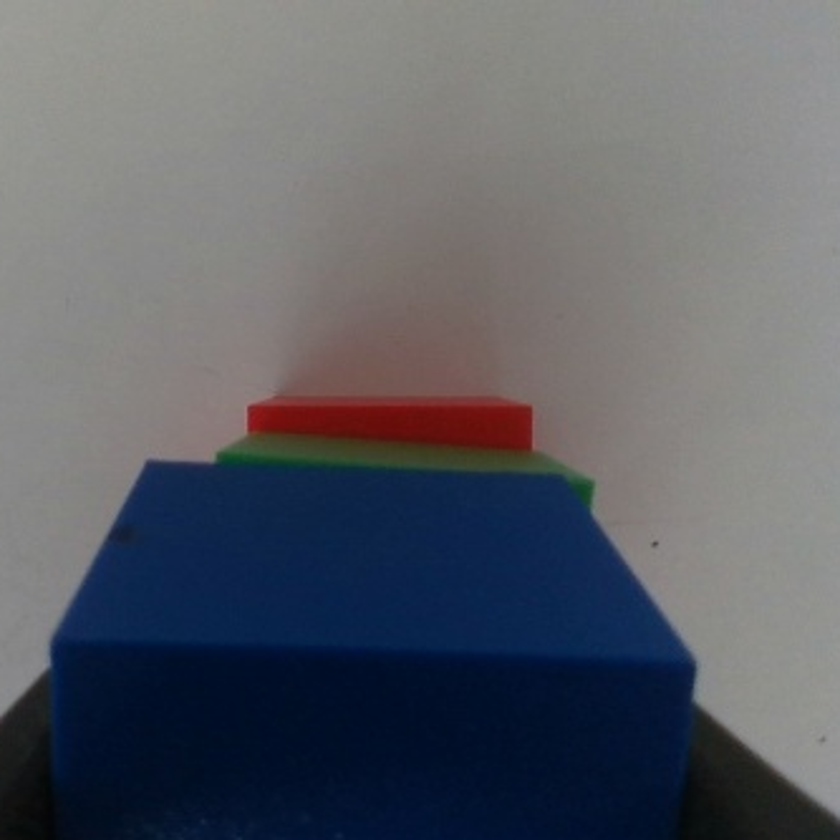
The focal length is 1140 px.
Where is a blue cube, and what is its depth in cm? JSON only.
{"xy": [367, 662], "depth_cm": 9.9}
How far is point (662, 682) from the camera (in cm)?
9.6
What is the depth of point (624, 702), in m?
0.097
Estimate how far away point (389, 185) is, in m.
0.240
